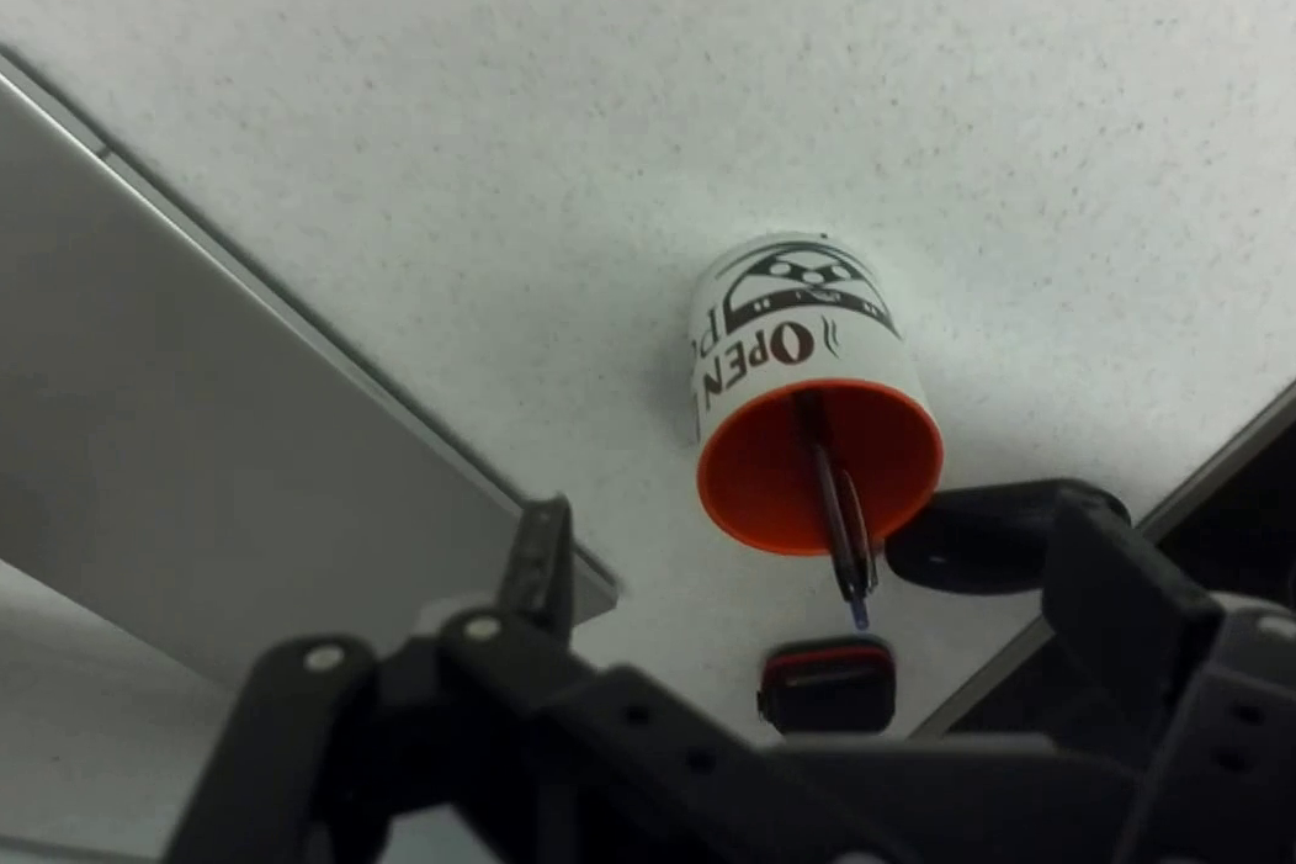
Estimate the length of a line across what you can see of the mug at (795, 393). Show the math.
Actual size ≈ 7.3 cm
Endpoints: (696, 417), (913, 367)
Size in the image = √((913 - 696)² + (417 - 367)²) = 223 px
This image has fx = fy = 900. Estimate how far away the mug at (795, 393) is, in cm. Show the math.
Depth = focal length × actual size / size in the image = 900 × 7.3 / 223 = 29.5 cm
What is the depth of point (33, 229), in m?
0.337
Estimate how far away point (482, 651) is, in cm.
11.1
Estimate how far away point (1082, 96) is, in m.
0.319
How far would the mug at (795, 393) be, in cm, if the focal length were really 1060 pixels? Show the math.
Depth = focal length × actual size / size in the image = 1060 × 7.3 / 223 = 34.7 cm
